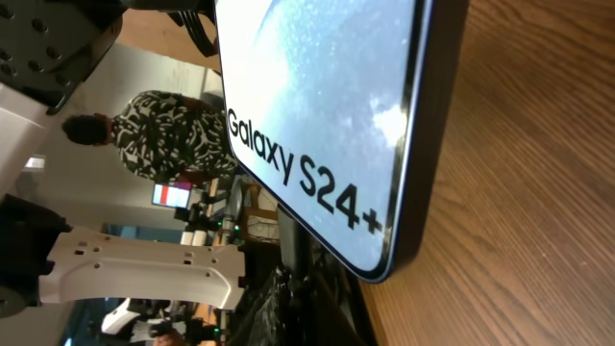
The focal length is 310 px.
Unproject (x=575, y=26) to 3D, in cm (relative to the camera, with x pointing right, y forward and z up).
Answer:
(20.3, 23.2, 11.0)

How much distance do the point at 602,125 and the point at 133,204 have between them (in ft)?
12.436

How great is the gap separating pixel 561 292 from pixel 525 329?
1.58 inches

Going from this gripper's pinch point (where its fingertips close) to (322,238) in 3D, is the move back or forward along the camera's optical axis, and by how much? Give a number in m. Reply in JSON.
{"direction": "back", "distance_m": 0.031}

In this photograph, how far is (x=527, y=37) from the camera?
0.874 feet

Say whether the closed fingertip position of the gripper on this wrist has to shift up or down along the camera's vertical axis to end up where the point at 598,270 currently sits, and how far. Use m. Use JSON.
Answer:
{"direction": "down", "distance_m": 0.028}

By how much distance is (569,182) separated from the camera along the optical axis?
219mm

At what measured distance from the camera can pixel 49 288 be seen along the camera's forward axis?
0.959ft

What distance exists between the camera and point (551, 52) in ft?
0.805

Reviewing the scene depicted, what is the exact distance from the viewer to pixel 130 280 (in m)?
0.330

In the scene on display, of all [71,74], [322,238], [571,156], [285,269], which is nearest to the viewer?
[322,238]

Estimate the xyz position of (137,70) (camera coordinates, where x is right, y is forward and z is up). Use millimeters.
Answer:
(-1825, 3386, 1109)

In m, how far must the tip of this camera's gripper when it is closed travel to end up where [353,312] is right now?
0.353

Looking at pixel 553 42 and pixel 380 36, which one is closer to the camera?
pixel 380 36

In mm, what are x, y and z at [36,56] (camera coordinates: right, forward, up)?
(-147, 169, 64)

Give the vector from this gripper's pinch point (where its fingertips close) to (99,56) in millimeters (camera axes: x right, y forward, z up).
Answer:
(-126, 94, 106)

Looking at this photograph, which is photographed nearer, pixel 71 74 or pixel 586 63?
pixel 71 74

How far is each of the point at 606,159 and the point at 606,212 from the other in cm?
3.5

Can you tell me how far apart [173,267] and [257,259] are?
0.096 meters

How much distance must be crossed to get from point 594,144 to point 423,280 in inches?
7.65

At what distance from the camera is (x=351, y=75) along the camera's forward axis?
46 millimetres

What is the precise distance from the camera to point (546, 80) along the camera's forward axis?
24.6 centimetres

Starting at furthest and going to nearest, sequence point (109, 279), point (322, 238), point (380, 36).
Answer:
point (109, 279) > point (322, 238) > point (380, 36)

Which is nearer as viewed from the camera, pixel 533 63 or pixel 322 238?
pixel 322 238

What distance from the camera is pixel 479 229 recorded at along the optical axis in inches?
10.99

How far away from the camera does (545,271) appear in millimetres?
223

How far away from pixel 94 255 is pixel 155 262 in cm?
5.8
